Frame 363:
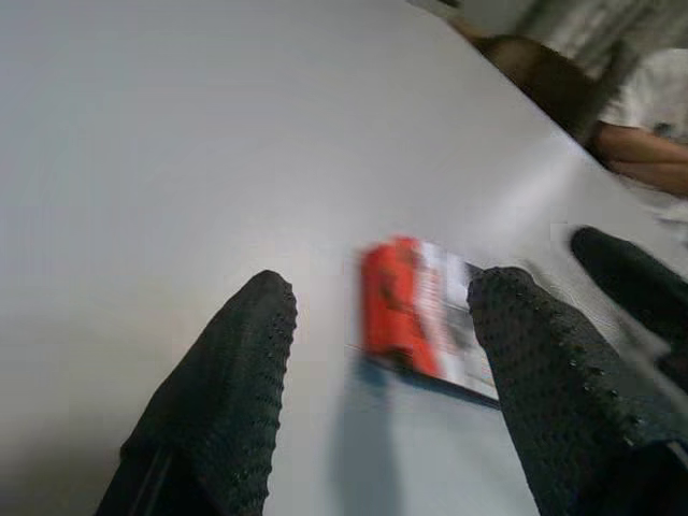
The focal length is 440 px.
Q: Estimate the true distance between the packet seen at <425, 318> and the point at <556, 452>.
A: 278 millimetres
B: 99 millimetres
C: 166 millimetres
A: B
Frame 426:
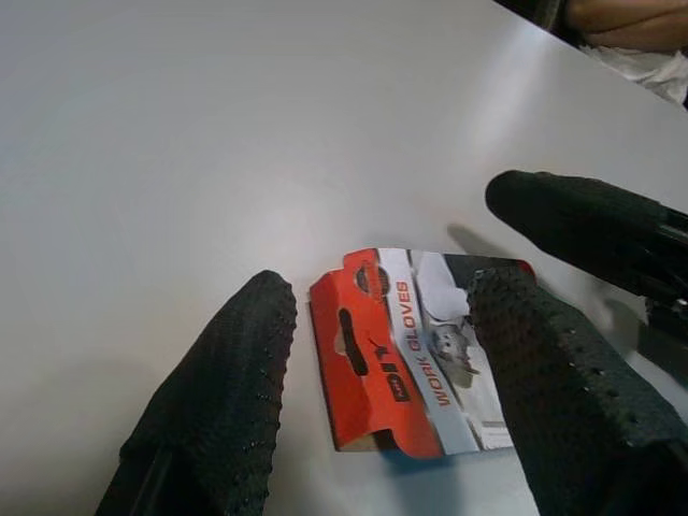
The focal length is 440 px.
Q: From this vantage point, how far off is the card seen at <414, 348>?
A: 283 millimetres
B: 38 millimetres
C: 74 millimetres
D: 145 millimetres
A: D
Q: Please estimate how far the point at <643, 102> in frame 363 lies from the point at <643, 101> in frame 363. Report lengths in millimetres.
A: 3 millimetres
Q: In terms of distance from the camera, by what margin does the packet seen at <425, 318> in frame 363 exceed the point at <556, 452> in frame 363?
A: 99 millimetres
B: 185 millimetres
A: A
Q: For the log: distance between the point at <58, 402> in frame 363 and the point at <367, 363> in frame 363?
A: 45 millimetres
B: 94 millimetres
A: B
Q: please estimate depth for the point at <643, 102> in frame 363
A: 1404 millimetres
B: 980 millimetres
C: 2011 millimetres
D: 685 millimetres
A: B
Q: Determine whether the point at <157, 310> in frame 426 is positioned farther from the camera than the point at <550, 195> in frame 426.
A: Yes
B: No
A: B
